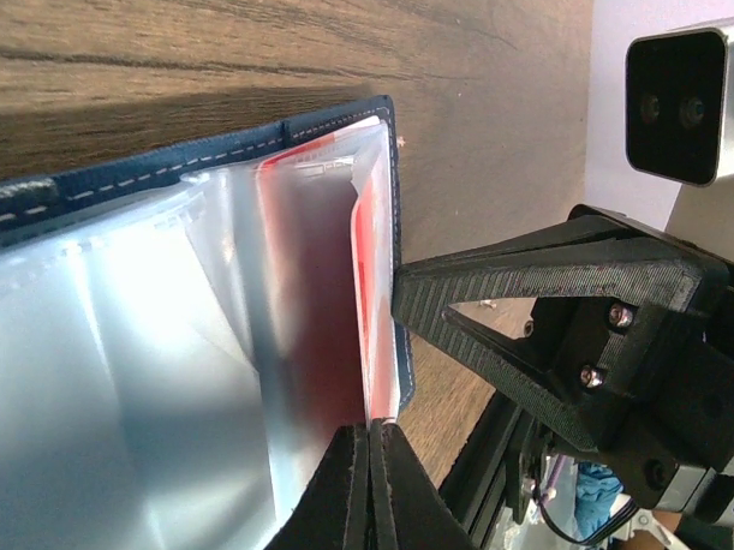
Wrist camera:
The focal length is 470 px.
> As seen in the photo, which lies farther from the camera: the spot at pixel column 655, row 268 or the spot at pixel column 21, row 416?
spot at pixel column 655, row 268
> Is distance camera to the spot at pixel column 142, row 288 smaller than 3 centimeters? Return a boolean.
false
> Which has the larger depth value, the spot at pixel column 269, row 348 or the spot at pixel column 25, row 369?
spot at pixel column 269, row 348
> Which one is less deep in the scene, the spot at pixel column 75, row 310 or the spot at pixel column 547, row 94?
spot at pixel column 75, row 310
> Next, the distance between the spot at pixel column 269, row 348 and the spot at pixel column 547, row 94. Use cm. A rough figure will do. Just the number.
32
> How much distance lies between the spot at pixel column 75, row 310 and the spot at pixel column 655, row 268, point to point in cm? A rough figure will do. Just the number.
13
